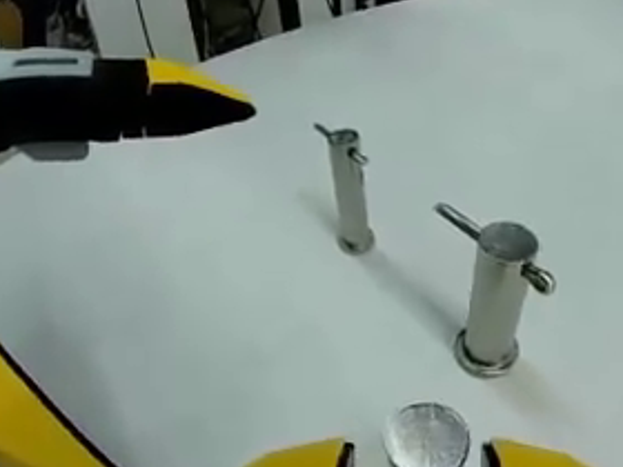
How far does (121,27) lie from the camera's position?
1711 mm

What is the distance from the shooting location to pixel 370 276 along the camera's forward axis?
0.223 meters

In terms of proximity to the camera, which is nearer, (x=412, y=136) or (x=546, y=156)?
(x=546, y=156)

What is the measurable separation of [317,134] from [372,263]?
5.14 inches

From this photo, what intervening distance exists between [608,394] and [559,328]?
39 millimetres

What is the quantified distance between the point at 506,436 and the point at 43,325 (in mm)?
237

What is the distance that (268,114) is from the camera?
1.179ft

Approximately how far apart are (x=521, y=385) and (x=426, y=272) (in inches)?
2.86

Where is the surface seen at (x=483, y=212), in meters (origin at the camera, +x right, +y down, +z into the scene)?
(0.093, -0.012, 0.243)

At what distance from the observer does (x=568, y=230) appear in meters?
0.223

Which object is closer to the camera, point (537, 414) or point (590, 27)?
point (537, 414)

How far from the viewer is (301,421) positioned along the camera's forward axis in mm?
174

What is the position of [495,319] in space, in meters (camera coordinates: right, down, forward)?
(0.063, 0.030, 0.152)

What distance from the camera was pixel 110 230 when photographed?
283mm

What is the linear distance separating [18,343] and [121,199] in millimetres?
122

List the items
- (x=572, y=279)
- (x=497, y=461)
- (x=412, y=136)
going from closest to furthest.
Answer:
(x=497, y=461) < (x=572, y=279) < (x=412, y=136)

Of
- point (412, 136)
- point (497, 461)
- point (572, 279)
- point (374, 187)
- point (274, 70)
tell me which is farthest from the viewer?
point (274, 70)

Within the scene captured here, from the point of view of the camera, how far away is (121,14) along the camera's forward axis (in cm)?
167.2

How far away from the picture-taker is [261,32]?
218.0 centimetres

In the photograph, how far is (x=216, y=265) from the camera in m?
0.245

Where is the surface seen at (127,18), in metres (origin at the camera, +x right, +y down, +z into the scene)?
(-0.782, -0.864, 1.693)

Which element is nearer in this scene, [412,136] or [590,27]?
[412,136]

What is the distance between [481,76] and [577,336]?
0.263 metres
